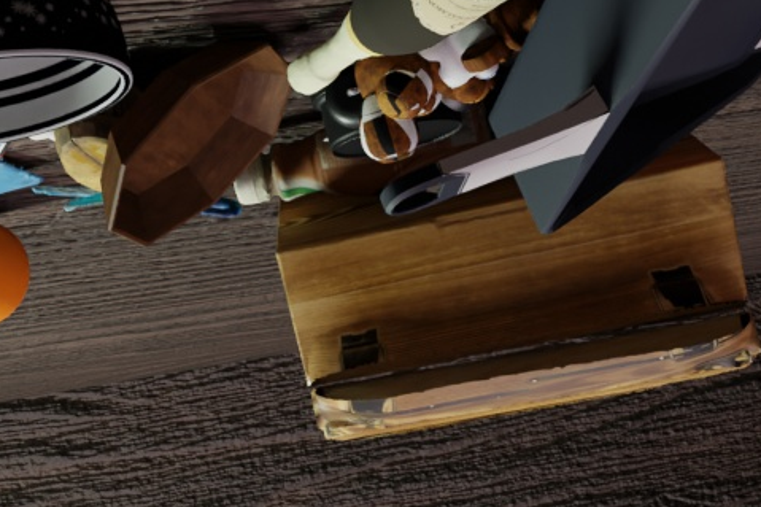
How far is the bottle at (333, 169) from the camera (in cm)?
94.4
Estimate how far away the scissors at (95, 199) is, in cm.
92.7
